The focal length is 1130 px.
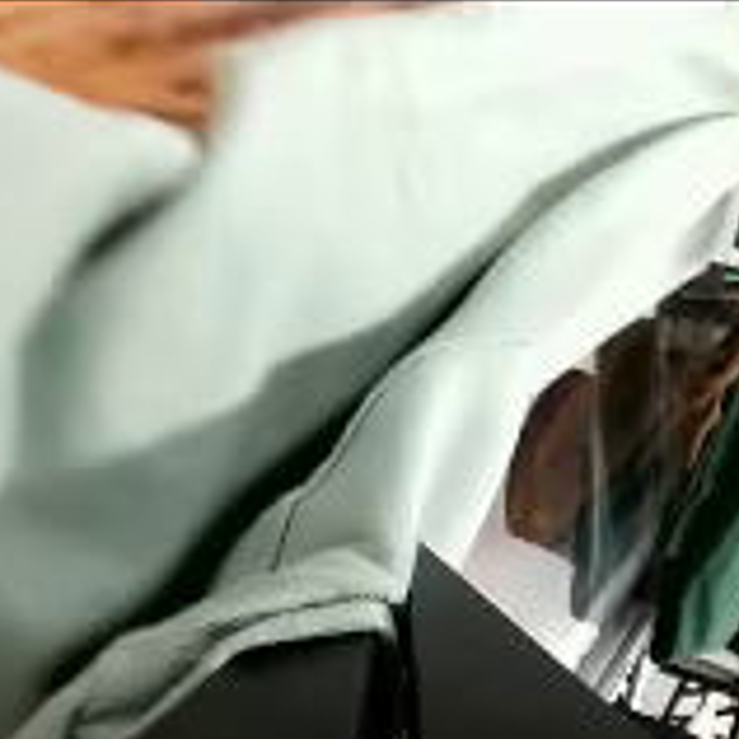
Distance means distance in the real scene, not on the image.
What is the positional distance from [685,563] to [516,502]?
1.428ft

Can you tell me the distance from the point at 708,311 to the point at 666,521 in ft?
0.666

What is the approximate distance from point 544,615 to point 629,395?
0.489 feet

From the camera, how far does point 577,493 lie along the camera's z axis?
0.679m

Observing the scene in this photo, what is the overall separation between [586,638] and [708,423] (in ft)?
0.680

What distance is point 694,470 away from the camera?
91.8cm

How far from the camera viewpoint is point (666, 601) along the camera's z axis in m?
0.966

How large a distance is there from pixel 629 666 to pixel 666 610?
0.088 meters

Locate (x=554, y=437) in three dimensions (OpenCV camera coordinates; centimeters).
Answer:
(9.9, 3.6, 59.9)

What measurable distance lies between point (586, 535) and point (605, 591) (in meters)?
0.116

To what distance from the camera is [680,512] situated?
0.937 metres

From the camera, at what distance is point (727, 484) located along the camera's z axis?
0.920 metres

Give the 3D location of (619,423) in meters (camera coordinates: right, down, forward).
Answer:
(0.160, 0.034, 0.714)

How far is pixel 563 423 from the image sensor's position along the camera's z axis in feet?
1.993

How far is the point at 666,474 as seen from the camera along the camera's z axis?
2.939ft

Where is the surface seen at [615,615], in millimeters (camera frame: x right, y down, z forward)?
(194, 194, 877)

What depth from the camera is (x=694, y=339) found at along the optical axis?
2.706ft

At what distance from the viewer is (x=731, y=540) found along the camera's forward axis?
3.058 feet
